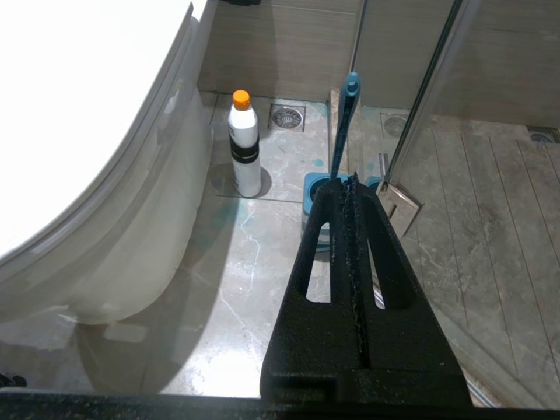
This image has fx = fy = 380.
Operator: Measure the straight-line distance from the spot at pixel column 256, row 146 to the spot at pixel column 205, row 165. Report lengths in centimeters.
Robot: Roughly 20.5 cm in a straight line.
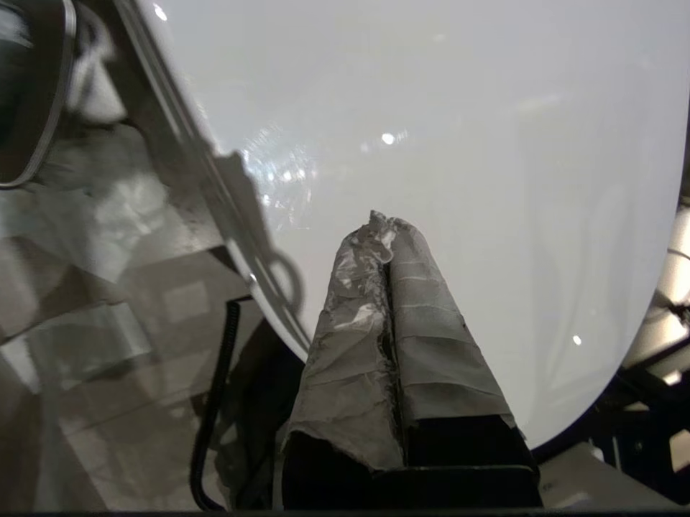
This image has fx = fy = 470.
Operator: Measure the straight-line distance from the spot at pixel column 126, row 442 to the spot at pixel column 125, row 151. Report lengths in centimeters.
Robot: Roughly 48.2 cm in a straight line.
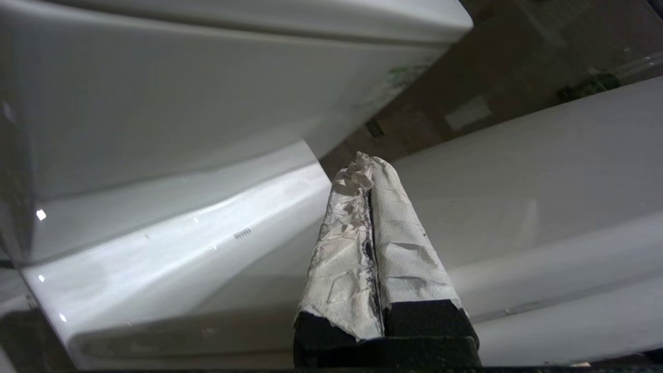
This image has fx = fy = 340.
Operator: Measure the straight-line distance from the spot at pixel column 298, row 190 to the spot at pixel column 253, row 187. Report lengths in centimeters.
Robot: Roughly 7.6 cm in a straight line.
